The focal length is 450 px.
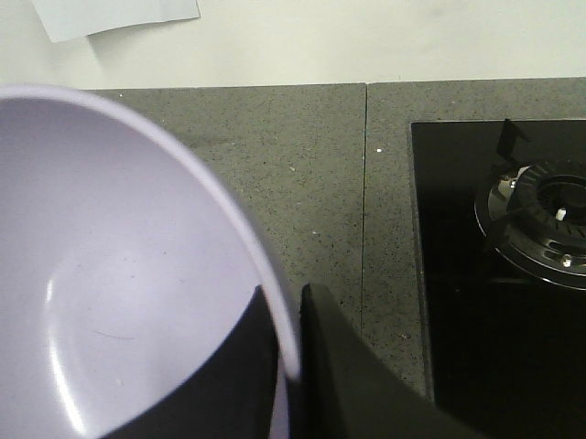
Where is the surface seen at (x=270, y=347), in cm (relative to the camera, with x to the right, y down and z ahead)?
(-0.4, 2.7, 8.4)

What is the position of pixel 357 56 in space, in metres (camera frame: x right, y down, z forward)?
(0.094, -0.214, 0.661)

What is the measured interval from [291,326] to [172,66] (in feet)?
2.264

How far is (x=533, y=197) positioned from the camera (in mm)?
458

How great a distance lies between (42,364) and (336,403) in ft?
0.420

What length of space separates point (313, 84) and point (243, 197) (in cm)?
24.8

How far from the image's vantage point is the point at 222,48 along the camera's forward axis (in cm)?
67.9

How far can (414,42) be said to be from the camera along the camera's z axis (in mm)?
635

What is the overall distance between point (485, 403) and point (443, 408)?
1.31 inches

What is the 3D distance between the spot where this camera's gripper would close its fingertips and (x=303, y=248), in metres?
0.371

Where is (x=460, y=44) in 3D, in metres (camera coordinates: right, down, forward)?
(0.230, -0.219, 0.629)

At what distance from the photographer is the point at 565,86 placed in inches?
24.87

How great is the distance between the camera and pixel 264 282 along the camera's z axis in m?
0.092

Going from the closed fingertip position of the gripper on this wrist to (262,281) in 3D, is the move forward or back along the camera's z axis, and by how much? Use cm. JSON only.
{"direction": "back", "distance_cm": 2.8}

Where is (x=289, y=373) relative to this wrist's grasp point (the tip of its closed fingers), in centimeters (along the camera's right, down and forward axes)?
(-0.1, 0.4, -2.9)

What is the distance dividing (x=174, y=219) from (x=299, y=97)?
0.570 m

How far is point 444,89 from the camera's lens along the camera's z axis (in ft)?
2.159

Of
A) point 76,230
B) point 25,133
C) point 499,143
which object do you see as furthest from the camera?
point 499,143

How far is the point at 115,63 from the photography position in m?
0.722

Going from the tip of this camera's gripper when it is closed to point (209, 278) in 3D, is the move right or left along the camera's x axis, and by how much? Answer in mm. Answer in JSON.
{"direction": "left", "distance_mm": 26}

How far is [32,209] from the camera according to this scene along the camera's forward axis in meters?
0.143

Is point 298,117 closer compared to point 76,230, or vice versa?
point 76,230

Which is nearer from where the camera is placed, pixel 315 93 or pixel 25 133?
pixel 25 133

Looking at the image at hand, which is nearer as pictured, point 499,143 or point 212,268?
point 212,268

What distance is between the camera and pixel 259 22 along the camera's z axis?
642 mm

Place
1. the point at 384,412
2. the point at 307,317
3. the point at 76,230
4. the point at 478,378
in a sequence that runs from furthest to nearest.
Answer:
the point at 478,378
the point at 76,230
the point at 307,317
the point at 384,412

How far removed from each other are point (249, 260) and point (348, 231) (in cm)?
37.4
